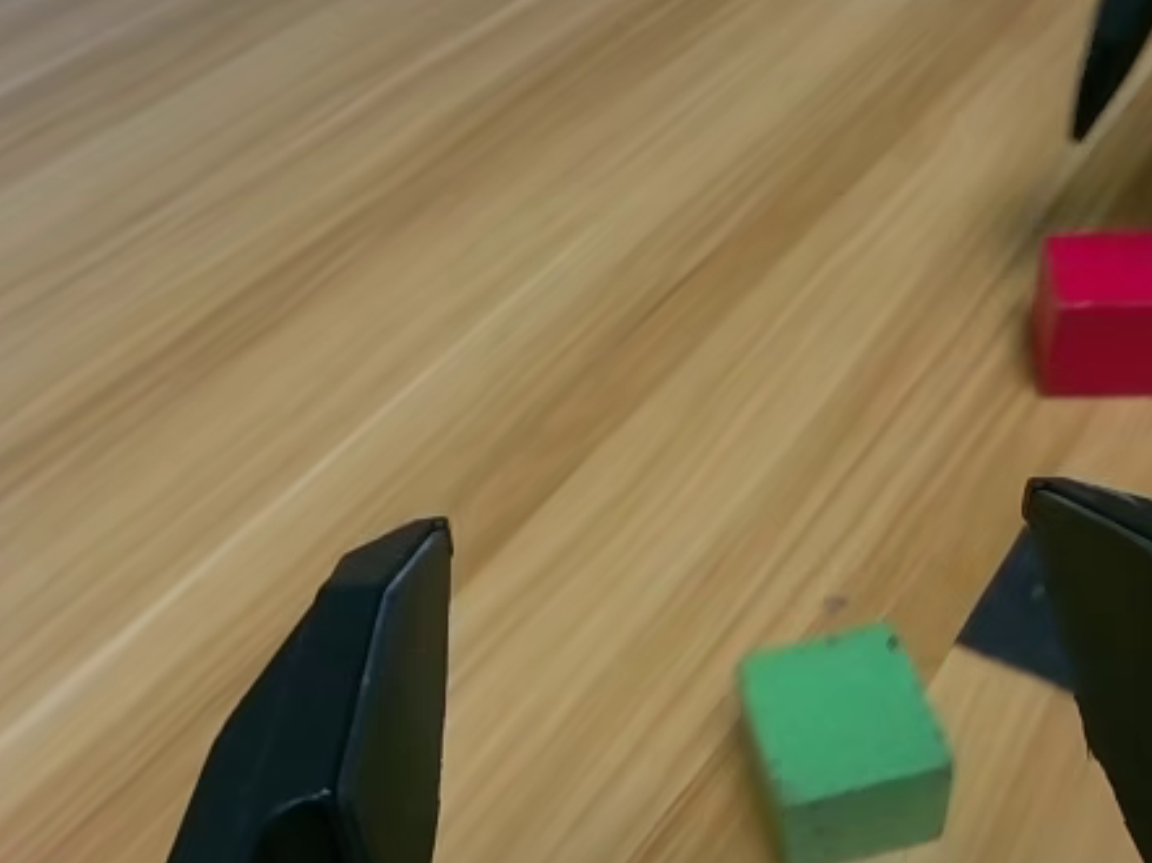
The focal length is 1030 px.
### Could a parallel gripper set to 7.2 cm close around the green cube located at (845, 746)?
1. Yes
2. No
1

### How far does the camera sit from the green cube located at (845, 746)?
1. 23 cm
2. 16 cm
1

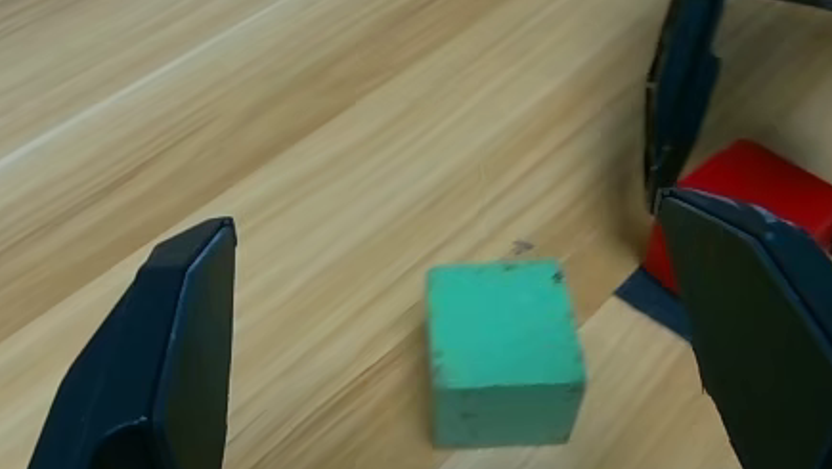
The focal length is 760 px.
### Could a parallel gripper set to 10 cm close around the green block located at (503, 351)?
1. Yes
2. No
1

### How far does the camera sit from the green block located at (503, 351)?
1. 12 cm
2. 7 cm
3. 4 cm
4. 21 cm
4

